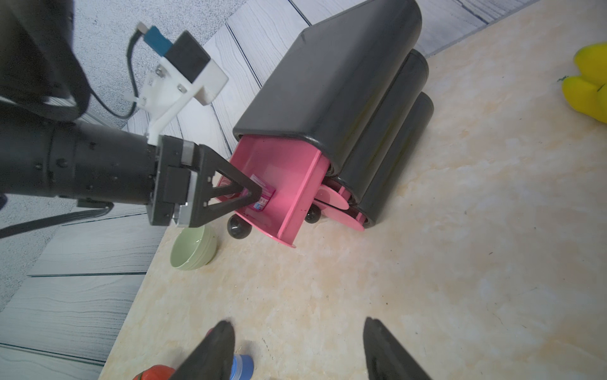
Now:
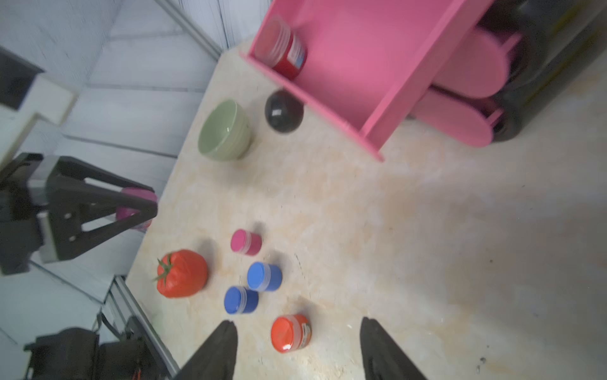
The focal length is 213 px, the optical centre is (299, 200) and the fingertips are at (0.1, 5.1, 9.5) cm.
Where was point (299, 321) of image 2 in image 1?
out of view
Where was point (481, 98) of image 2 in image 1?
[346, 209]
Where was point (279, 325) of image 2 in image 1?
out of view
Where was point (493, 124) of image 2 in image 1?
[361, 220]
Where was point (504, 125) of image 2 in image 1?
[368, 219]
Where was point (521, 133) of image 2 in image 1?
[378, 221]
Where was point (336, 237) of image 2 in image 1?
[292, 314]
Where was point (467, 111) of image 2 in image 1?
[346, 215]
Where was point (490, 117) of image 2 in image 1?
[357, 217]
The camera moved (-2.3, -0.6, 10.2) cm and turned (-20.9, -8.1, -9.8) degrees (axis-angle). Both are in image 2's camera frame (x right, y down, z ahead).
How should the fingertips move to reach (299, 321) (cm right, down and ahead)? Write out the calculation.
Same point in image 1: out of view, so can't triangulate
Depth by eye ≈ 22.7 cm
Right of the camera ≈ 0.0 cm
Down from the camera ≈ 11.9 cm
From the fingertips = (right, down, depth) - fingertips = (0.0, 11.9, 22.7) - (0.1, 5.1, 9.5) = (-0.1, 6.8, 13.2) cm
Between the fingers? no
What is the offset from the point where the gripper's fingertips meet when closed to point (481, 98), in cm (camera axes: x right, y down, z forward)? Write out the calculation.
Same point in image 1: (346, 209)
Lens distortion: small
Corrected for the turn = (346, 209) rotated by (20.9, 8.1, 9.8) degrees = (387, 139)
Shift in x = 387 - 481 = -94 px
Pixels from centre = 387 - 299 = 88 px
Depth = (focal length · move right - pixels from centre · move ahead) / shift = (213 · (-2.3) - 88 · 10.2) / (-94) = (-489.9 - 897.6) / (-94) = -1387.5 / (-94) = 14.8 cm
Right of the camera ≈ 12.6 cm
Down from the camera ≈ -6.6 cm
From the fingertips = (right, down, depth) - fingertips = (12.6, -6.6, 14.8) - (0.1, 5.1, 9.5) = (12.5, -11.7, 5.3) cm
Between the fingers? no
